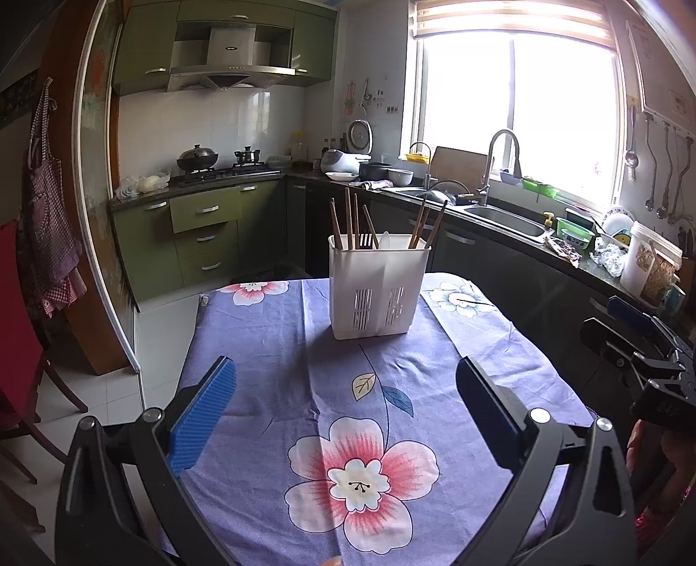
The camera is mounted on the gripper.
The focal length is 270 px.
Question: From this vantage point, how far off is the surface at (436, 369), in cm?
Answer: 37.4 cm.

Question: Can you tell how far the flowered tablecloth at (270, 348) is from the camera, in cm?
Answer: 40.0 cm.

Question: The surface at (450, 498) is how far from the camera, in cm?
Answer: 20.1 cm.

Question: Quick one: depth of the surface at (400, 408), in cm?
Answer: 31.5 cm.

